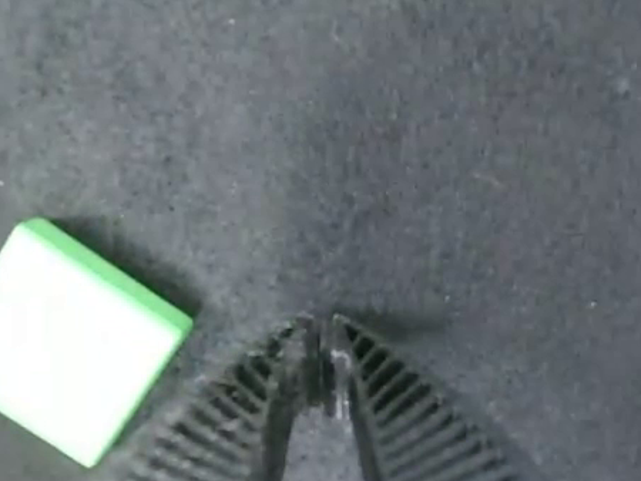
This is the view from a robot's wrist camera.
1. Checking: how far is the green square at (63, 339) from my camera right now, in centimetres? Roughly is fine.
12 cm.
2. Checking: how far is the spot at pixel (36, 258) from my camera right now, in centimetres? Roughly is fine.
12 cm.
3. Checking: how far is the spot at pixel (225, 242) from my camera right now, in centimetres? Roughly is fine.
12 cm.
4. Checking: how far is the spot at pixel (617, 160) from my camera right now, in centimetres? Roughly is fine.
11 cm.
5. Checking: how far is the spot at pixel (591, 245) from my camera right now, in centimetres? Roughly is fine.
12 cm.
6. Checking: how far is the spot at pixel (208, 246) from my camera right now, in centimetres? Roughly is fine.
12 cm.
